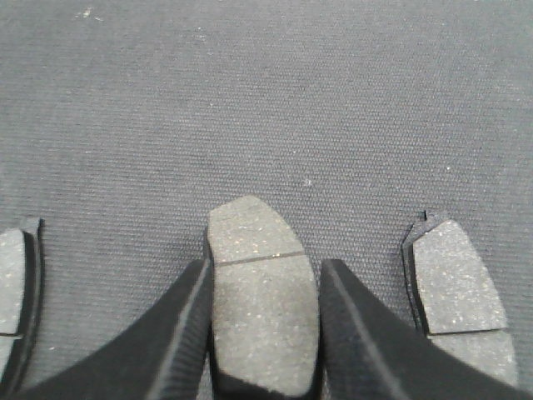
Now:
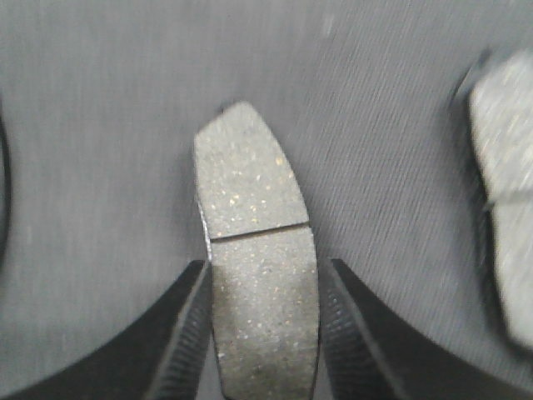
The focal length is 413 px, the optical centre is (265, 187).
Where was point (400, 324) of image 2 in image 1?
on the gripper
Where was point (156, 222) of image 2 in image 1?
hidden
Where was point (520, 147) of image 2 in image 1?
[449, 294]
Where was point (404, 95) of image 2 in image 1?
[364, 243]
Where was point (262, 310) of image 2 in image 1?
moved
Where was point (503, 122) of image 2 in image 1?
[436, 274]
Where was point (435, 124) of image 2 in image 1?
[387, 268]
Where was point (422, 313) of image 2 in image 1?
out of view
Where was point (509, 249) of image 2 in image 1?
hidden
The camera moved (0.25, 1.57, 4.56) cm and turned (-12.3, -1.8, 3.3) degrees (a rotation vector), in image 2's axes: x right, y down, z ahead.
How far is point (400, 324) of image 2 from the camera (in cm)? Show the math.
Match in image 1: it moves with the camera, so can't triangulate
Depth ≈ 8.4 cm
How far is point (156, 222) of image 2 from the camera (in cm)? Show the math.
Match in image 1: hidden, so can't triangulate
Depth ≈ 16.0 cm
